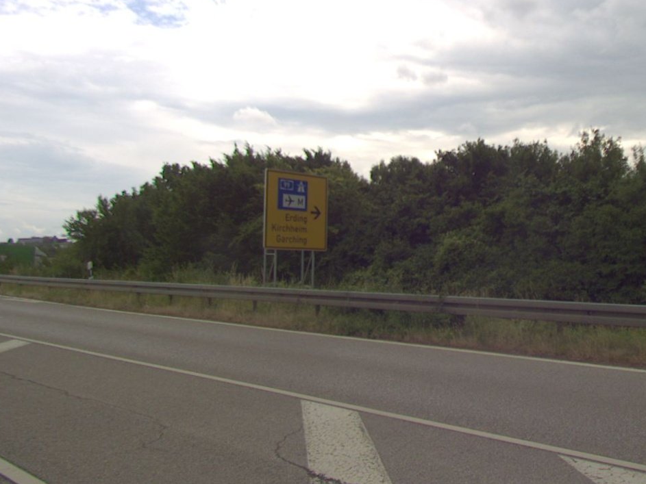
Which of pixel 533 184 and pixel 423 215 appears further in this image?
pixel 423 215

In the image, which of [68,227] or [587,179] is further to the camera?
[68,227]

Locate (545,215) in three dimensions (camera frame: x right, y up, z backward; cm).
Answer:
(773, 87, -2288)

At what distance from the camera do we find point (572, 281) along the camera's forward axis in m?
19.2

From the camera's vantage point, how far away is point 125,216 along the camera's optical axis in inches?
1656

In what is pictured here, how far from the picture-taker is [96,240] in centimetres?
4233

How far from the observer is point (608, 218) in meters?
19.6

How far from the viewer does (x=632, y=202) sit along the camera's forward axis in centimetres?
2036

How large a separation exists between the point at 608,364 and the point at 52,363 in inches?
303

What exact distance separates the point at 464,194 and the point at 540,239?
6.10 metres

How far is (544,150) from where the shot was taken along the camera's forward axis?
26370 millimetres

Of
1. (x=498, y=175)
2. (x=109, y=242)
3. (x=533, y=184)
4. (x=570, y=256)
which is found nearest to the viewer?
(x=570, y=256)

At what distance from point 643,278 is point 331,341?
11149mm

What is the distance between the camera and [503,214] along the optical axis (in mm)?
22899

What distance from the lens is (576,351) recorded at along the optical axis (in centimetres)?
916

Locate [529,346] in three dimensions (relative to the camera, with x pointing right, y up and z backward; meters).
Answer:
(3.08, -1.52, -9.89)

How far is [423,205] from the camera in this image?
26647 mm

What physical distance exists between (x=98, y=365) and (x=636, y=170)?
17194 mm

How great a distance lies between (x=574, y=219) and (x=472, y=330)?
11.2m

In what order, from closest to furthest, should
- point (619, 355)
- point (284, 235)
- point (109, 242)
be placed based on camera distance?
point (619, 355) < point (284, 235) < point (109, 242)

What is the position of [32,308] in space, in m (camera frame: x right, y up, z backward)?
(-8.65, -1.97, -22.24)

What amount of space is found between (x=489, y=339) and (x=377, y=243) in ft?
55.1

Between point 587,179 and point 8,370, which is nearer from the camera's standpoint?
point 8,370
